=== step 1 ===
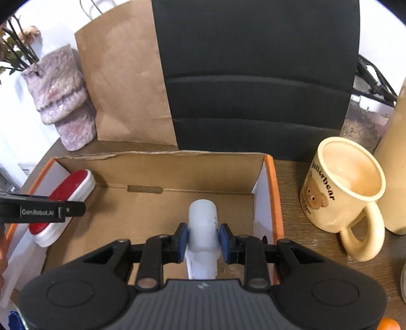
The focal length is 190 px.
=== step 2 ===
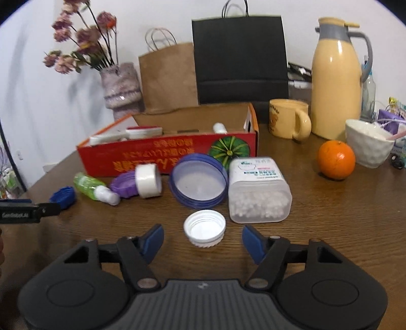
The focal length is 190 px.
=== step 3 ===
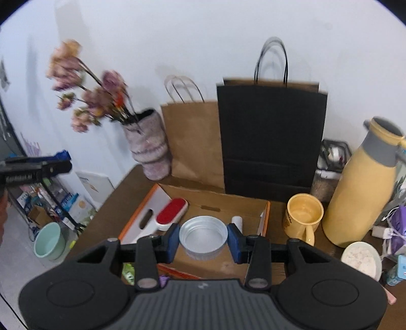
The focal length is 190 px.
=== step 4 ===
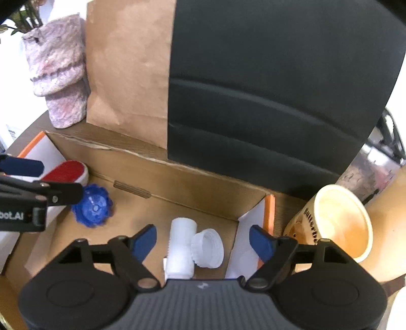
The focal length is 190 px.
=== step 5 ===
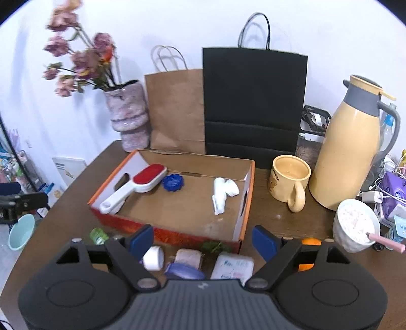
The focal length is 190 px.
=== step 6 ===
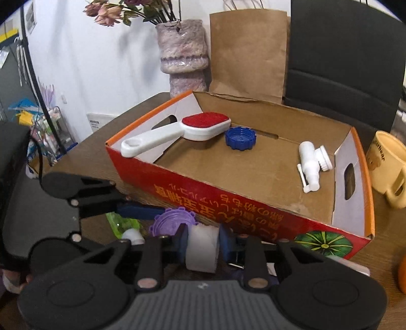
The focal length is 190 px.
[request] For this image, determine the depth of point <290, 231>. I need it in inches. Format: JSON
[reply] {"result_in": 6}
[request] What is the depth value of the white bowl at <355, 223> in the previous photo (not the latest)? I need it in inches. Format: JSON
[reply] {"result_in": 12}
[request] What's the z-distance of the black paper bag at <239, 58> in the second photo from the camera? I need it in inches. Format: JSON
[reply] {"result_in": 17}
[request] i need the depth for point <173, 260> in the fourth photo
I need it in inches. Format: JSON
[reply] {"result_in": 7}
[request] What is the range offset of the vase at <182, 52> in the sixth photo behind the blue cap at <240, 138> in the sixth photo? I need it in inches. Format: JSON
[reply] {"result_in": 3}
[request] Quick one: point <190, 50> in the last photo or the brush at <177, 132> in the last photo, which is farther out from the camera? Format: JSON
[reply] {"result": "point <190, 50> in the last photo"}
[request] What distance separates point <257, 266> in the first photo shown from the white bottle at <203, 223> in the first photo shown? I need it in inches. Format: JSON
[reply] {"result_in": 3}
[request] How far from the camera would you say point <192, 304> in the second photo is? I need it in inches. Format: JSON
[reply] {"result_in": 2}
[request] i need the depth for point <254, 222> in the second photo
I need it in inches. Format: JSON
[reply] {"result_in": 8}
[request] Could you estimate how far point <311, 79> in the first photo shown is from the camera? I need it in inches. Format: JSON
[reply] {"result_in": 7}
